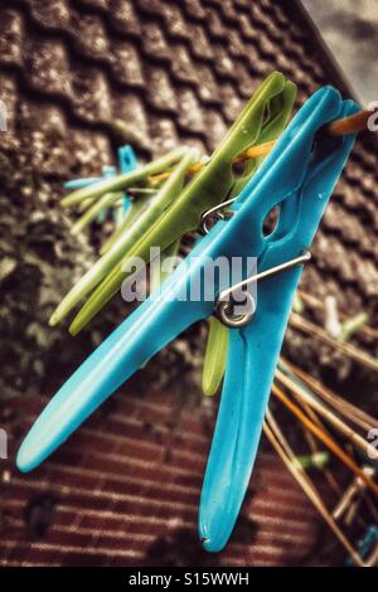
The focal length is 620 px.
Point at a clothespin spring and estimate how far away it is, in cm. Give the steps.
Position in the image: (248, 300)
Endpoints: (218, 318), (306, 250)
Span in the image = √((306 - 218)² + (318 - 250)²) = 111 px
True span ≈ 1.9 cm
Depth = focal length · true span / span in the image = 620 · 1.9 / 111 = 10.6 cm
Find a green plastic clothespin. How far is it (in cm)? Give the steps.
Position in the image: (199, 185)
Endpoints: (71, 331), (292, 85)
Span in the image = √((292 - 71)² + (331 - 85)²) = 331 px
True span ≈ 6.1 cm
Depth = focal length · true span / span in the image = 620 · 6.1 / 331 = 11.4 cm
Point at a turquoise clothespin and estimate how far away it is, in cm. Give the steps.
Position in the image: (251, 344)
Endpoints: (28, 469), (342, 102)
Span in the image = √((342 - 28)² + (469 - 102)²) = 483 px
True span ≈ 8.1 cm
Depth = focal length · true span / span in the image = 620 · 8.1 / 483 = 10.4 cm
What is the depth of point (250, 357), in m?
0.11
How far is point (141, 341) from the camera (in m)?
0.10
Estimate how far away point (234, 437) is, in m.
0.10
